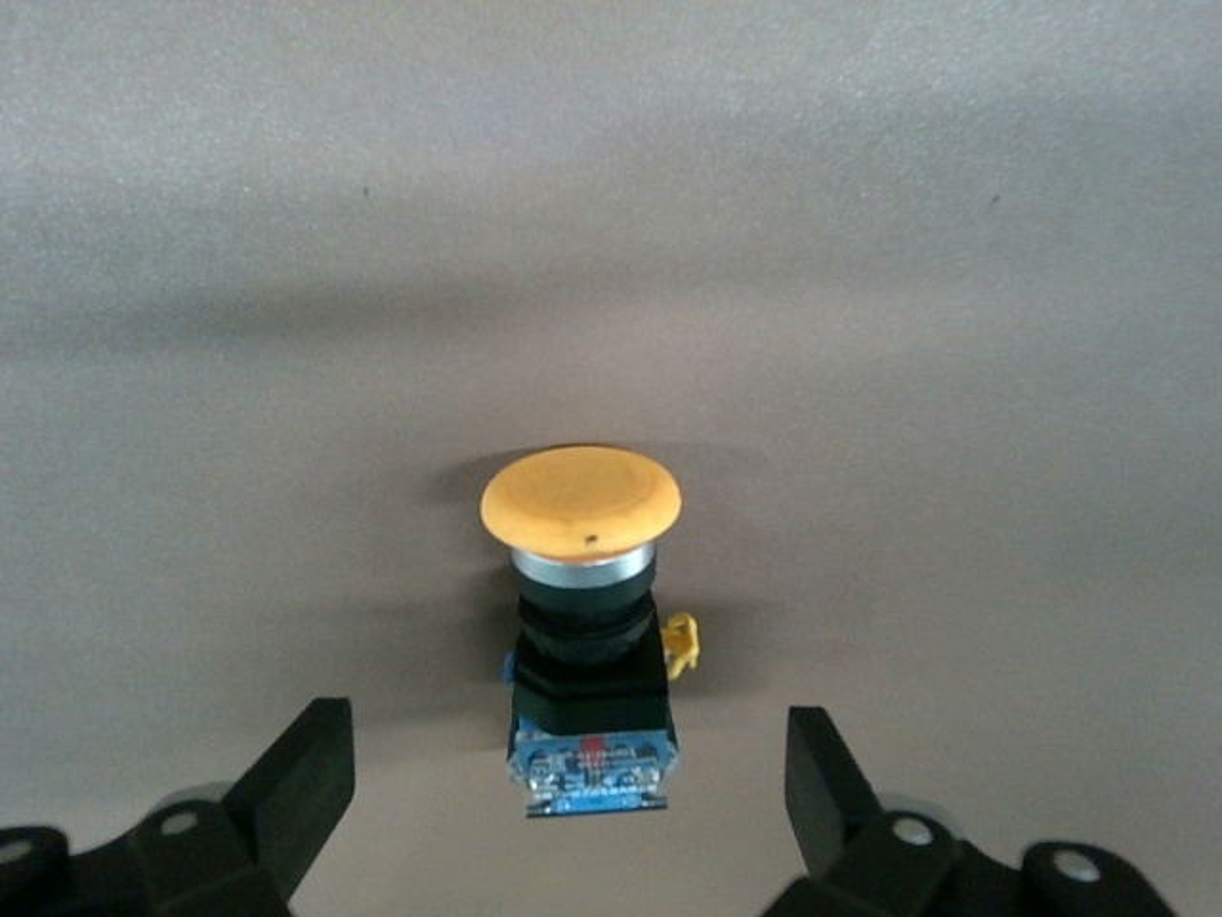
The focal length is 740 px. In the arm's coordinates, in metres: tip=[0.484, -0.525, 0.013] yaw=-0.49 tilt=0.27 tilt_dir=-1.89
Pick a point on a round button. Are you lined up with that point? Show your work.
Round button: at (569, 505)
Spot straight below the gripper: (570, 746)
Gap right in the image ≈ 0.003 m
Gap up in the image ≈ 0.062 m
Image right, in the arm's axes = (cos(yaw), sin(yaw)) = (cos(-0.49), sin(-0.49)) = (0.882, -0.471)
Image up, in the arm's axes = (-sin(yaw), cos(yaw)) = (0.471, 0.882)
Move = gap right * image right + gap up * image up = 0.003 * (0.882, -0.471) + 0.062 * (0.471, 0.882) = (0.032, 0.053) m
New position = tip + move = (0.484, -0.525) + (0.032, 0.053) = (0.516, -0.472) m
Length of the move = sqrt(0.032^2 + 0.053^2) = 0.062 m
Lined up (within 0.02 m)? 0.062 >= 0.02, so no
